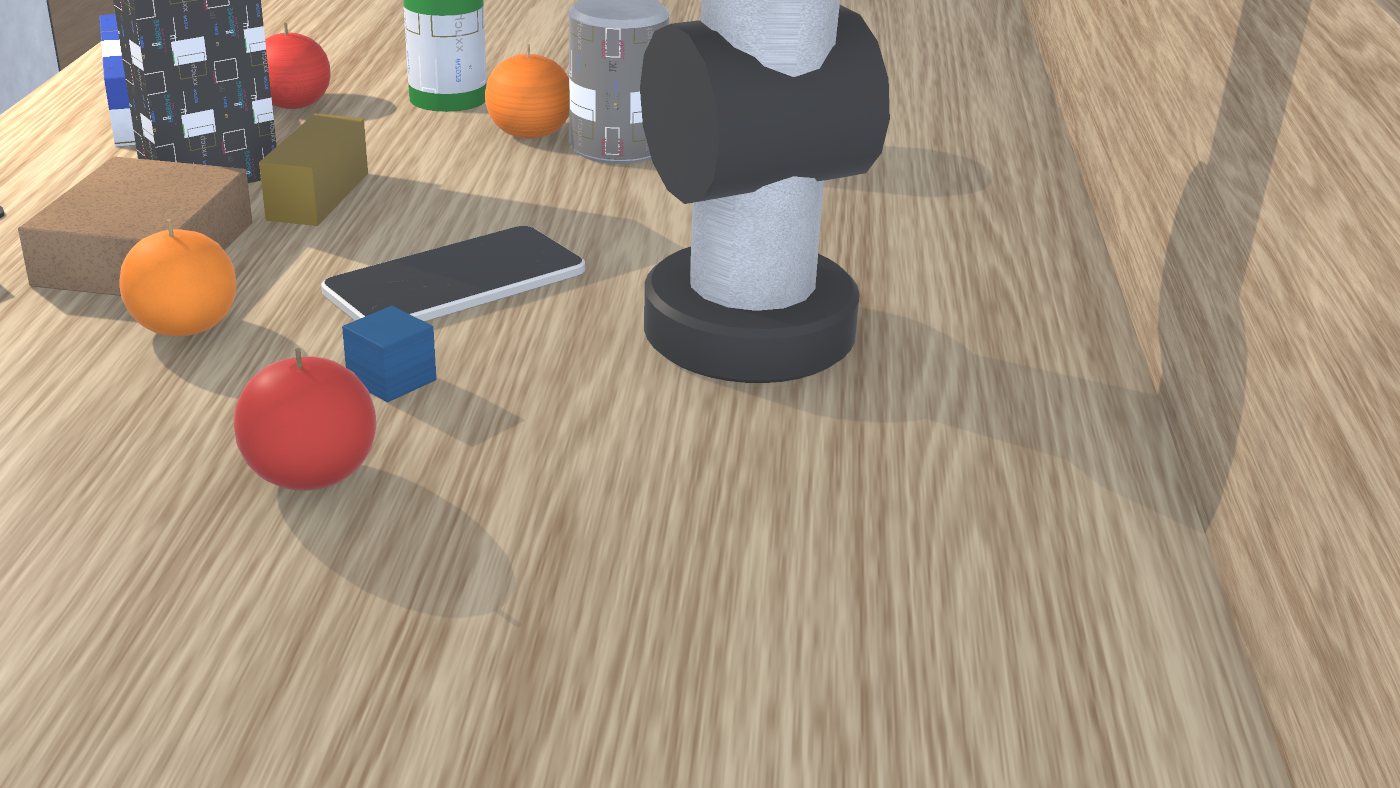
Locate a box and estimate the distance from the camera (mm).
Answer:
(128,215), 961 mm

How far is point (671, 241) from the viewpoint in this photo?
1.051 m

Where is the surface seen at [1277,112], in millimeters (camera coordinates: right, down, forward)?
(261, -127, 704)

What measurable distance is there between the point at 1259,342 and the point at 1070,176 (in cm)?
49.3

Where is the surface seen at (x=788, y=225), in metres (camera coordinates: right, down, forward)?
(0.049, -0.094, 0.867)

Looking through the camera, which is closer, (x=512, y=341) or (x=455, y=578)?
(x=455, y=578)

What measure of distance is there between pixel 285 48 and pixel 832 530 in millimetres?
679

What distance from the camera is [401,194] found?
1.104 metres

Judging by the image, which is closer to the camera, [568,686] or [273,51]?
[568,686]

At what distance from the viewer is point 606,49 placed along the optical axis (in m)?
1.120

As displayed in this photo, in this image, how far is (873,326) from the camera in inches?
37.54

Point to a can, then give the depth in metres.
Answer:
(610,77), 1.130 metres

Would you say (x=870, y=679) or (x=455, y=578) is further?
(x=455, y=578)

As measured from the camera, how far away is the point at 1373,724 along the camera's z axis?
0.543m

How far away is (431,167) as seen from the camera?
1.149 m

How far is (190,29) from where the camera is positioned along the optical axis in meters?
1.037

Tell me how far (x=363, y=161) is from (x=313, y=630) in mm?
521

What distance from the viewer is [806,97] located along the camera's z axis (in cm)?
82.4

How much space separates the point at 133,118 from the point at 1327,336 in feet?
2.640
